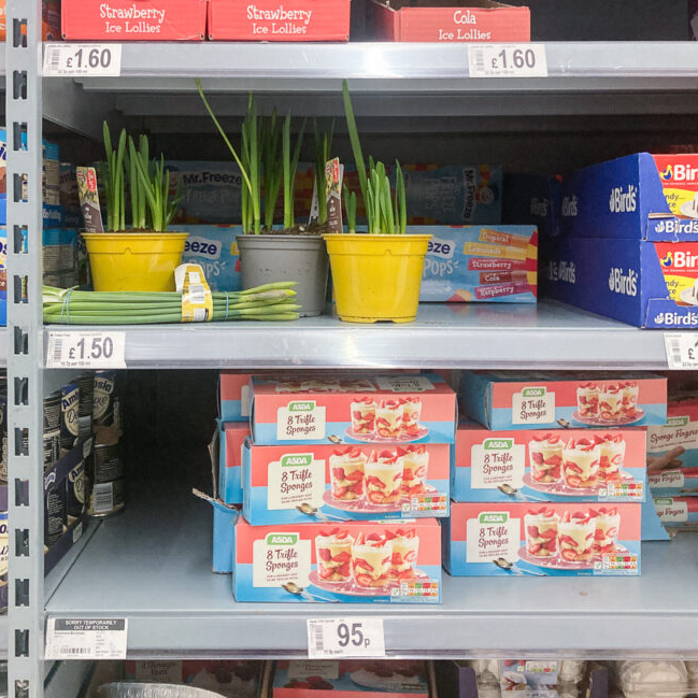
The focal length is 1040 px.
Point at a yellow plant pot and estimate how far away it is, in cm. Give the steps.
Pixel: (133, 259)
Edge pixels: (88, 261), (181, 257)
Size in the image = sqrt((181 - 88)**2 + (261 - 257)**2) = 93 px
Actual size ~ 9.7 cm
Depth = focal length * actual size / size in the image = 1040 * 9.7 / 93 = 108.5 cm
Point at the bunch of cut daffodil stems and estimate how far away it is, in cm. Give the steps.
Pixel: (166, 305)
Edge pixels: (42, 308), (298, 303)
Size in the image = sqrt((298 - 42)**2 + (308 - 303)**2) = 256 px
Actual size ~ 25.6 cm
Depth = focal length * actual size / size in the image = 1040 * 25.6 / 256 = 104.0 cm
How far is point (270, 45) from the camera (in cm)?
102.2
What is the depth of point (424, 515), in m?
1.043
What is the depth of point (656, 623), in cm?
100.8
